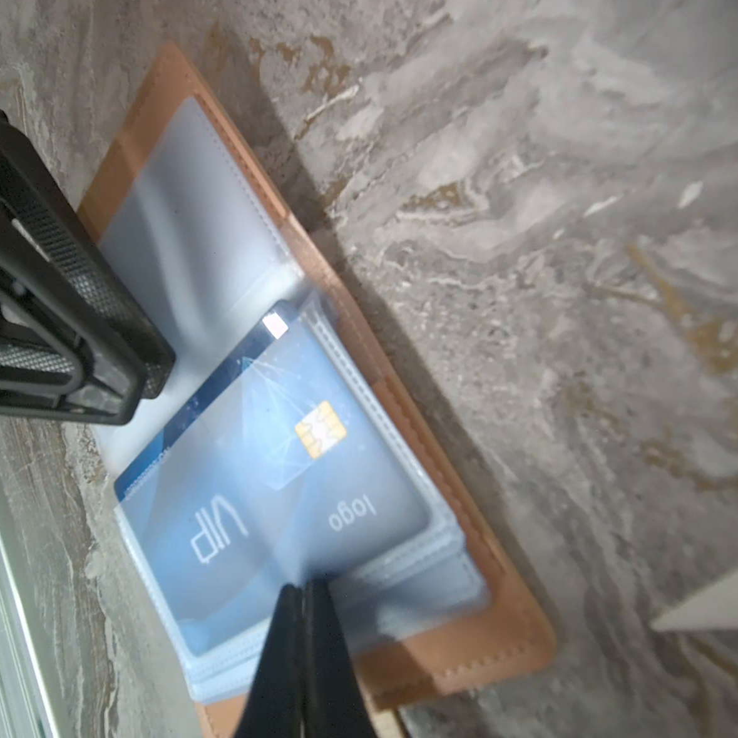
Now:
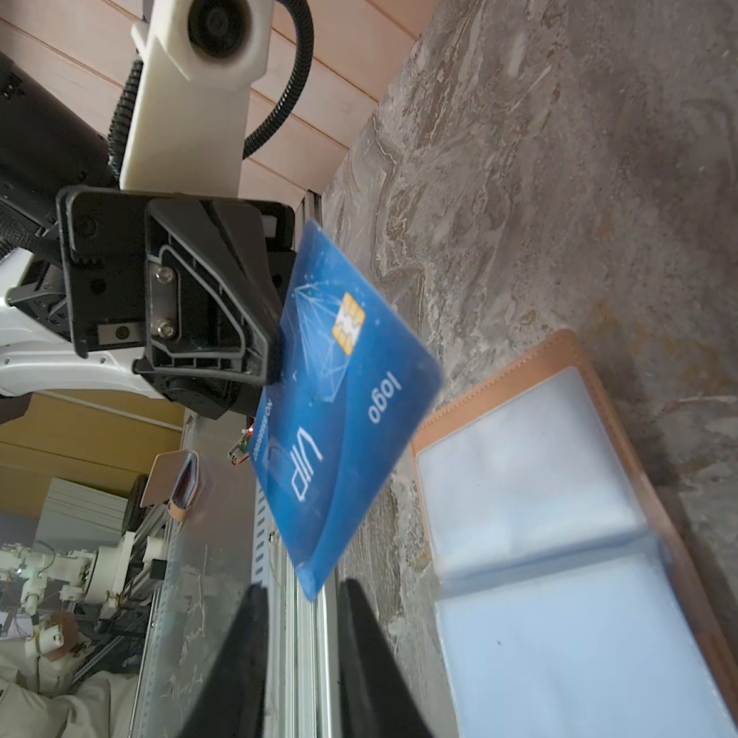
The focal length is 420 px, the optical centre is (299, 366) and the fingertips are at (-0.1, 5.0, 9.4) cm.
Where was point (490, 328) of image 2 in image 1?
[108, 122]
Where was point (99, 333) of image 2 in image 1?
out of view
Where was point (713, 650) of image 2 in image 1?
[389, 395]
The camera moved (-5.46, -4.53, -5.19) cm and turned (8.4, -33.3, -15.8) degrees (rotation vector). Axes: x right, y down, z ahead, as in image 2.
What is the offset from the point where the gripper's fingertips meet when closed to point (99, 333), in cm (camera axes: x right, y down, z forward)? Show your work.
In image 1: out of view, so can't triangulate
Estimated depth ≈ 17.9 cm
Right of the camera = (x - centre x) · depth / focal length = (99 - 299) · 17.9 / 420 = -8.5 cm
Down from the camera = (y - centre y) · depth / focal length = (333 - 366) · 17.9 / 420 = -1.4 cm
From the fingertips = (right, down, depth) - fingertips = (-8.5, -1.4, 17.9) - (-0.1, 5.0, 9.4) = (-8.4, -6.4, 8.5) cm
Between the fingers? no
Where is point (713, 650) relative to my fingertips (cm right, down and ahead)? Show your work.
In image 1: (389, 395)
Lens distortion: small, but non-square pixels can throw off triangulation
Estimated depth ≈ 11.6 cm
Right of the camera ≈ 11.5 cm
Down from the camera ≈ 7.4 cm
From the fingertips = (right, down, depth) - fingertips = (11.5, 7.4, 11.6) - (-0.1, 5.0, 9.4) = (11.6, 2.4, 2.2) cm
Between the fingers? no
